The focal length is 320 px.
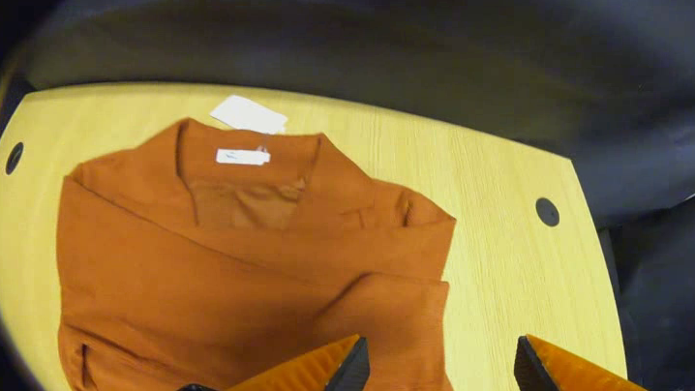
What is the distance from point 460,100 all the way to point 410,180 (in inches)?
5.47

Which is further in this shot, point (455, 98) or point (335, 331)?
point (455, 98)

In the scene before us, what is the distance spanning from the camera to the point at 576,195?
0.47 meters

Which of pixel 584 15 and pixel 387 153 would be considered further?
pixel 387 153

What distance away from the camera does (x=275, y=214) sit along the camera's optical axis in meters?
0.31

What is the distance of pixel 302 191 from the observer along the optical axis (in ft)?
1.08

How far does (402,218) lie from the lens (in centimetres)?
34.0

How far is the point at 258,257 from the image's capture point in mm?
279

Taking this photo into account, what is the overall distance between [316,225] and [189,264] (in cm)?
13.5

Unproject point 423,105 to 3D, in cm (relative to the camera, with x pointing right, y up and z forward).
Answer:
(9.7, 14.1, 40.0)

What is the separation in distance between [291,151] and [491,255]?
0.28 m

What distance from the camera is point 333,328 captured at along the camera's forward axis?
0.26 m

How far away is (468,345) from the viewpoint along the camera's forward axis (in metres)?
0.29

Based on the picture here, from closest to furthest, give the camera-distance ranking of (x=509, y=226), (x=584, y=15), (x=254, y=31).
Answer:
(x=584, y=15), (x=254, y=31), (x=509, y=226)

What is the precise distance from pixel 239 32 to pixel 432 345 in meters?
0.41

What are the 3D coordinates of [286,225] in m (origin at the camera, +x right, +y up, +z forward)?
(-0.062, -0.032, 0.304)

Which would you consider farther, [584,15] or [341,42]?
[341,42]

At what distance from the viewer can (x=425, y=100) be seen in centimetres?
38.5

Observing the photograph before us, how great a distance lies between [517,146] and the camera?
470mm

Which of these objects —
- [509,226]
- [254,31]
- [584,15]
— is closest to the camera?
[584,15]

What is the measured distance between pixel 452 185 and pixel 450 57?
19.1 centimetres

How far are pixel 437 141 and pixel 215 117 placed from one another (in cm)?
30.2

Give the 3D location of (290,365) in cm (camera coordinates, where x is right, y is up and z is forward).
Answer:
(-3.0, -7.8, 11.2)
